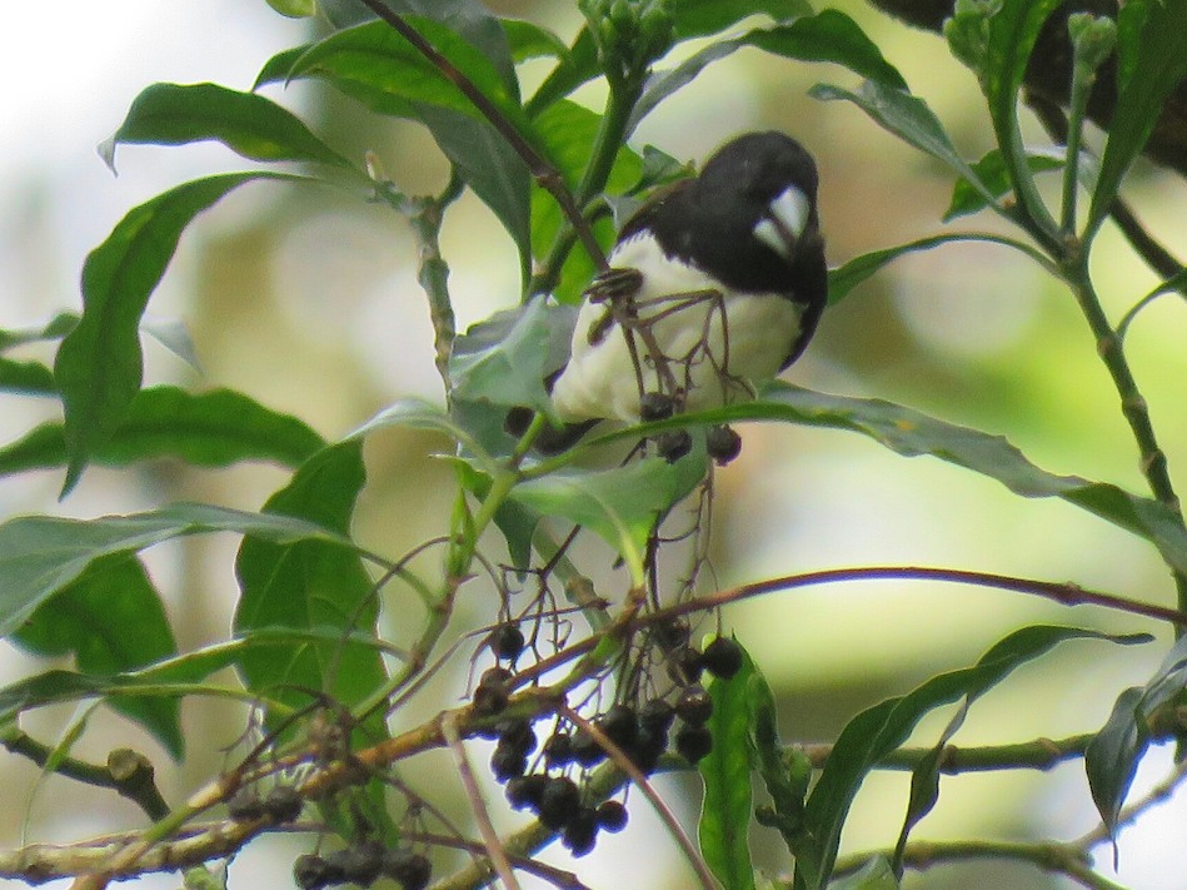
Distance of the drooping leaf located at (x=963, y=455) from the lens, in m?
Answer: Around 0.531 m
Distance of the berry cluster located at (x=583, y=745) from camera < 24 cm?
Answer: No
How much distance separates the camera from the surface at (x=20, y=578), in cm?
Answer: Around 54.5 cm
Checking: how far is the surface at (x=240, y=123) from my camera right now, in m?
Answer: Around 0.659 m
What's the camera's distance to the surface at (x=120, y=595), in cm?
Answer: Around 69.0 cm
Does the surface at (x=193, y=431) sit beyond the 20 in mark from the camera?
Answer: Yes
